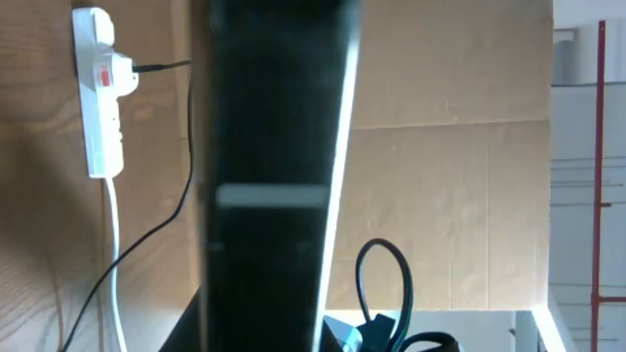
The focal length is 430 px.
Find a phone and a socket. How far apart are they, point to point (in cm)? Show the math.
Phone: pixel (271, 129), depth ≈ 4.7 cm
Socket: pixel (98, 91), depth ≈ 50.8 cm
Gap across the image ≈ 19.9 cm
Depth gap = 50.8 − 4.7 = 46.1 cm
Straight-line distance = √(gap across the image² + depth gap²) = √(19.9² + 46.1²) = 50.2 cm
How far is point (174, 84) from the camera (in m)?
0.943
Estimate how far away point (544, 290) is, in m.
0.907
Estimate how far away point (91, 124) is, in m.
0.523
